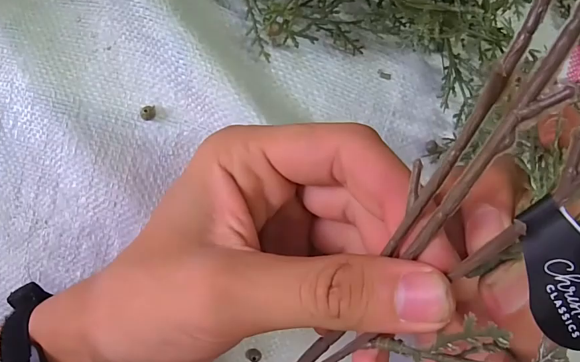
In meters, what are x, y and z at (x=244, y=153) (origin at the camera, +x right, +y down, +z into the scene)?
(-0.014, -0.009, 0.129)

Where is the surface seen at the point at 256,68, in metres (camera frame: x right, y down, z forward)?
(-0.016, -0.056, 0.197)

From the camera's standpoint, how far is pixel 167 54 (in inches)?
7.02

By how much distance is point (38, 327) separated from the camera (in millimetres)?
137

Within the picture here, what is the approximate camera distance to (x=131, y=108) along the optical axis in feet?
0.622

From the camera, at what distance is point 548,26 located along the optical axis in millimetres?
236

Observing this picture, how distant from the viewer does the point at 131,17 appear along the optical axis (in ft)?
0.575

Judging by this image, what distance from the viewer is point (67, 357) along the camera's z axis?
0.440 ft

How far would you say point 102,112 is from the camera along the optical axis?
0.185 metres

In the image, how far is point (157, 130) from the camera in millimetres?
193

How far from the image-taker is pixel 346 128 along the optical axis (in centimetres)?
12.3

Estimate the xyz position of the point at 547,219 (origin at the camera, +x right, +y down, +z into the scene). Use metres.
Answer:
(0.052, 0.005, 0.071)
